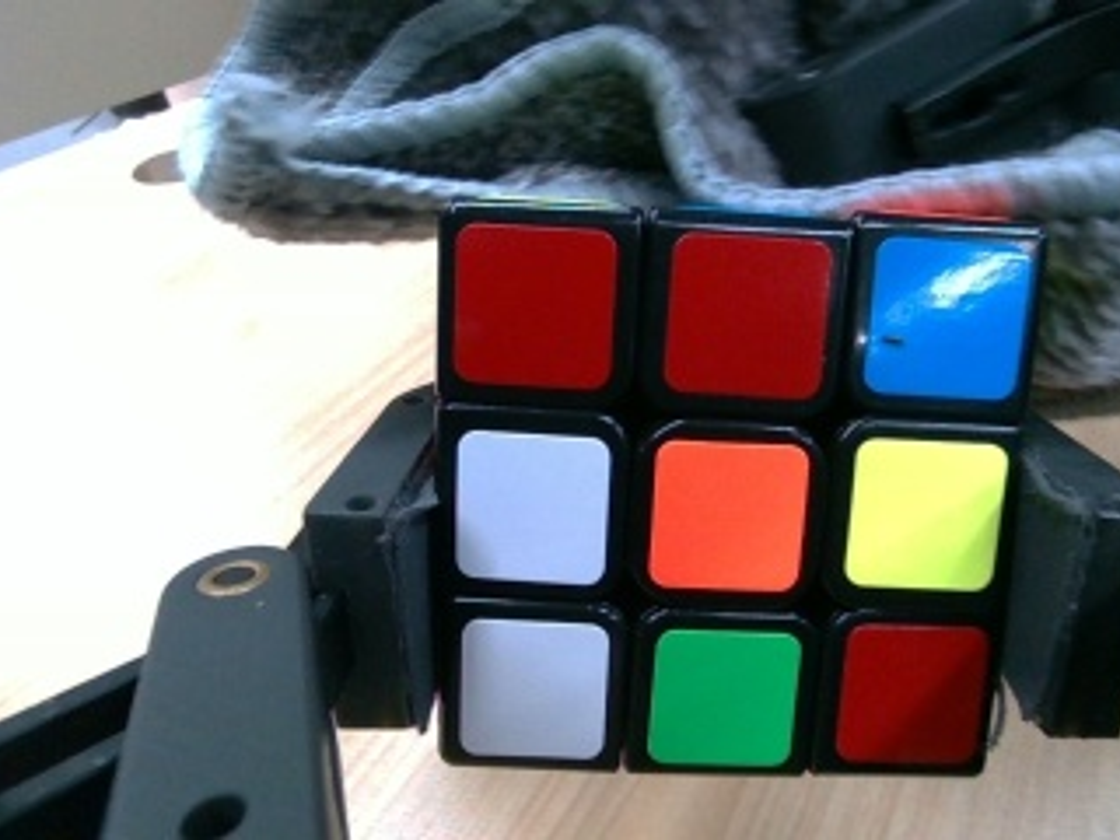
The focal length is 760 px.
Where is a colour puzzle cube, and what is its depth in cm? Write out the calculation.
Location: (736, 376)
Opposite edges: (439, 480), (1012, 504)
Size in the image = √((1012 − 439)² + (504 − 480)²) = 574 px
Physical size ≈ 6.2 cm
Depth = focal length × physical size ÷ size in the image = 760 × 6.2 ÷ 574 = 8.2 cm
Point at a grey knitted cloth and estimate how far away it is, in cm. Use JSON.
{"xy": [491, 96], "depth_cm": 9.7}
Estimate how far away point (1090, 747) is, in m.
0.160
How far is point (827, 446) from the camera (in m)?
0.082
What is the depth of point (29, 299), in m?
0.310
